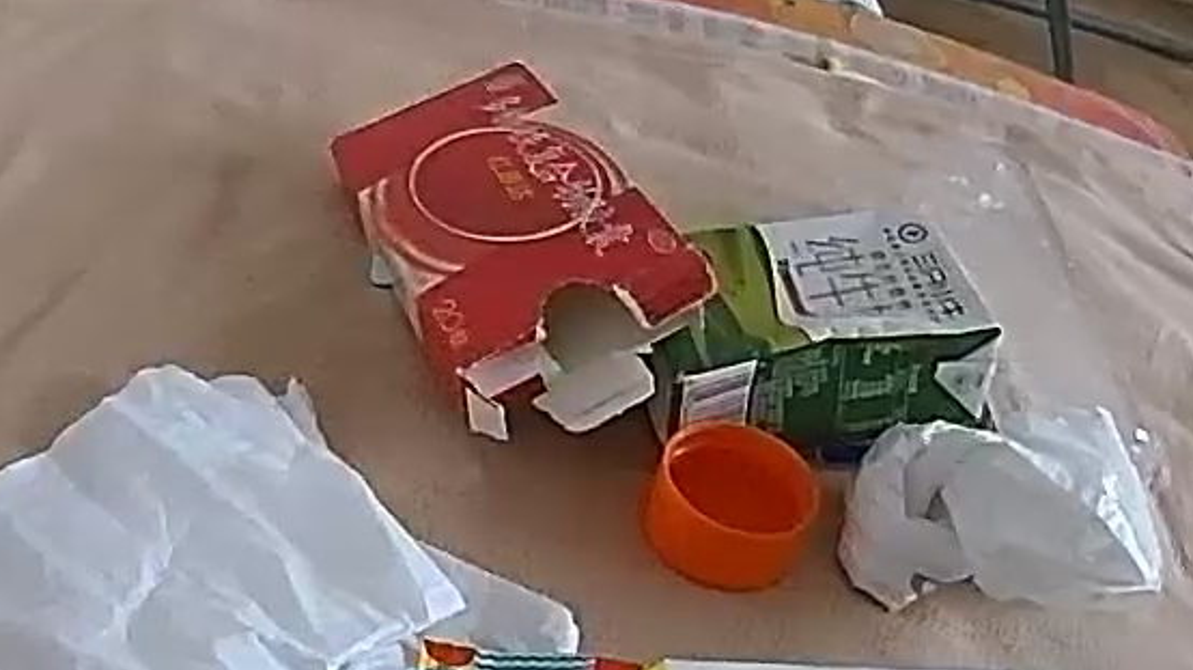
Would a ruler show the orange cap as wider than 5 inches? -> nope
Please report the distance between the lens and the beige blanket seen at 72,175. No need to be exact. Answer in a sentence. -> The distance from the camera to the beige blanket comes out to 18 inches.
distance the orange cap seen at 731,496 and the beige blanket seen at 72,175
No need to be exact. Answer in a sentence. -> The segment joining the orange cap seen at 731,496 and the beige blanket seen at 72,175 has a length of 10 inches.
